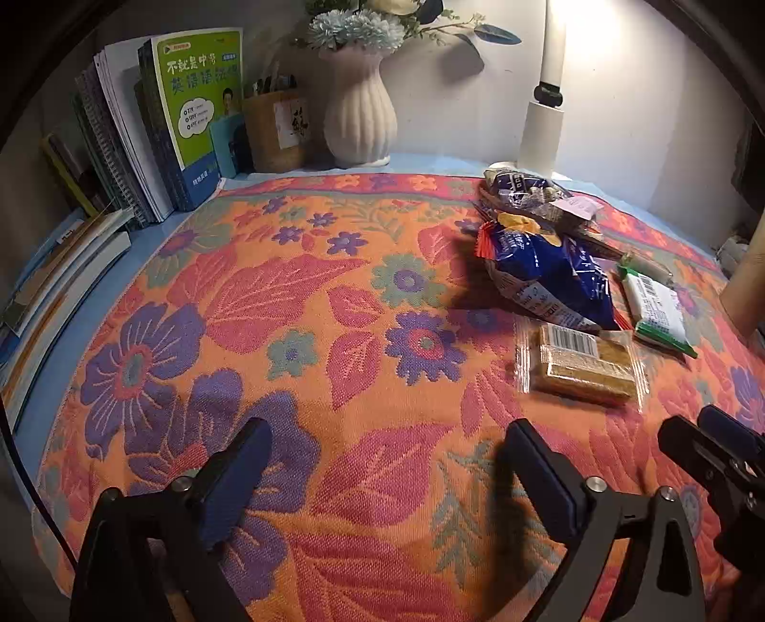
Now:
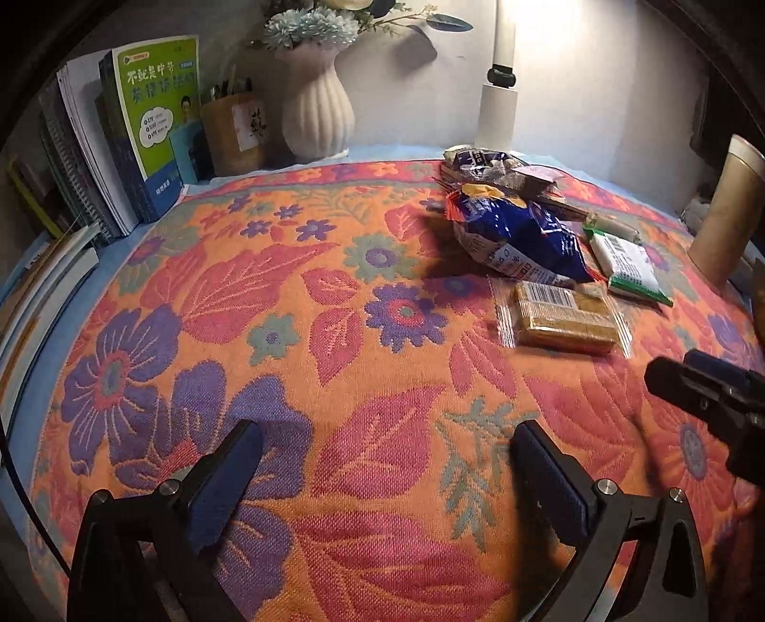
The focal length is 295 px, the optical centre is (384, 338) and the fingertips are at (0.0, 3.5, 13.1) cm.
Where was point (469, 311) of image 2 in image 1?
[490, 348]
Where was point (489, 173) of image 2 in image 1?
[527, 201]
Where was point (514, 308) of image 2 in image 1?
[534, 352]
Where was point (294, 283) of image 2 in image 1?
[319, 299]
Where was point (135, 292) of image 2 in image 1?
[162, 286]
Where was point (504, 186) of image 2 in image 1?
[541, 217]
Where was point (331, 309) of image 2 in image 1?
[352, 331]
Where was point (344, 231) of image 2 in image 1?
[375, 248]
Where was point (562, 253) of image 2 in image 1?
[592, 296]
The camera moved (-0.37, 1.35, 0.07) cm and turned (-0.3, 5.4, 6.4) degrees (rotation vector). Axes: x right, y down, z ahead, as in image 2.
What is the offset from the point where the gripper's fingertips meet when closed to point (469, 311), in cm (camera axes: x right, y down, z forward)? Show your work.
In image 1: (490, 348)
Lens distortion: small
Corrected for the turn = (490, 348) rotated by (0.3, -5.4, -6.4) degrees = (460, 336)
Shift in y = 336 - 311 = 25 px
Pixels from centre = 336 - 338 = -2 px
Depth = (focal length * move down - pixels from centre * move ahead) / shift = (295 * 1.35 - (-2) * 0.07) / 25 = (398.25 - (-0.14)) / 25 = 398.39 / 25 = 15.9 cm
Right of the camera: about 4.8 cm
Down from the camera: about -1.5 cm
Offset = (right, down, depth) - fingertips = (4.8, -1.5, 15.9) - (0.0, 3.5, 13.1) = (4.8, -5.0, 2.8) cm
Would closing now pinch that exact spot? no
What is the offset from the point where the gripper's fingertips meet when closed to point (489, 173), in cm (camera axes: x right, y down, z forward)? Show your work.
In image 1: (527, 201)
Lens distortion: too large to triangulate
Depth by eye: about 18.4 cm
Right of the camera: about 7.8 cm
Down from the camera: about -12.3 cm
Offset = (right, down, depth) - fingertips = (7.8, -12.3, 18.4) - (0.0, 3.5, 13.1) = (7.8, -15.8, 5.3) cm
Would closing now pinch that exact spot? no
